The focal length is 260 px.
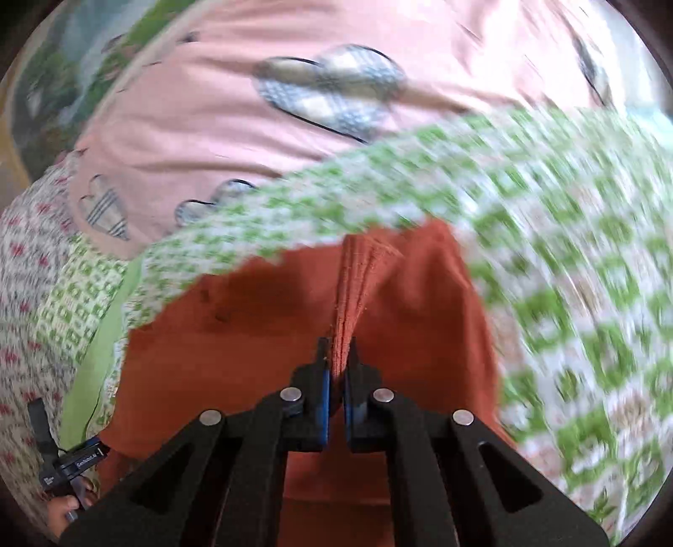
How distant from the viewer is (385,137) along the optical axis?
34.6 centimetres

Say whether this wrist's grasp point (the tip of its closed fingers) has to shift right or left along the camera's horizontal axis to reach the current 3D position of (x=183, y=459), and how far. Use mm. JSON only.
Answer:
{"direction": "left", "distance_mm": 42}

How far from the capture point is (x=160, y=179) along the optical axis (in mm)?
387

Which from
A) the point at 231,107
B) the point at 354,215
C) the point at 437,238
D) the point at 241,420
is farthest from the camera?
the point at 231,107

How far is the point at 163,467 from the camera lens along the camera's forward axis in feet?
0.141

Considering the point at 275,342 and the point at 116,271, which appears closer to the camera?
the point at 275,342

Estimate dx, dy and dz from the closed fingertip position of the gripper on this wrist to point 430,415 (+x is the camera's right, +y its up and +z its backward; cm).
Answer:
(2.9, -0.7, 6.0)

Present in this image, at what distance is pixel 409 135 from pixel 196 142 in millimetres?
341

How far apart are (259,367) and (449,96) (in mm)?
421

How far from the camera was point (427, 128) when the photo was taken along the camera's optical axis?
31.4 centimetres

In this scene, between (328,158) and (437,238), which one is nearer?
(437,238)

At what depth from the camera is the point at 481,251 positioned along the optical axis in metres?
0.185

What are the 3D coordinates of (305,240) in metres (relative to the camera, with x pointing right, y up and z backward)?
(-0.033, 0.043, -0.294)

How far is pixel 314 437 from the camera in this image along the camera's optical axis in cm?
6.4

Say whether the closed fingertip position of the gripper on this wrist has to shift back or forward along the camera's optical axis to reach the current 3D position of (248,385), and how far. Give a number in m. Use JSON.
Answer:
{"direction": "forward", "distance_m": 0.043}

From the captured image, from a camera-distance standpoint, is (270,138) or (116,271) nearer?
(270,138)

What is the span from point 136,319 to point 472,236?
0.525 metres

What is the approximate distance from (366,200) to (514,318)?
19.7cm

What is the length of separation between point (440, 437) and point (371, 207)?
0.241 m

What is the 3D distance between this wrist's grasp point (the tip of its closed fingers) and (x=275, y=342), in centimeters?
8.5

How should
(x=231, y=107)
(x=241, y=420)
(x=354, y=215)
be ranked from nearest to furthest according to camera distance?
(x=241, y=420) → (x=354, y=215) → (x=231, y=107)

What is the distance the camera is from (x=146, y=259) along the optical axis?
0.494 meters

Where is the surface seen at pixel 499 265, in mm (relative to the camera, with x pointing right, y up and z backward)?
(127, 9, -169)

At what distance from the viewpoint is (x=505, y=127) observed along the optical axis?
24.8 centimetres

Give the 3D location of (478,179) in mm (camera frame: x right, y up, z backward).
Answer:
(146, 100, -218)

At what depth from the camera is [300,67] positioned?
0.914 ft

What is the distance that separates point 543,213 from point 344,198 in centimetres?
22.1
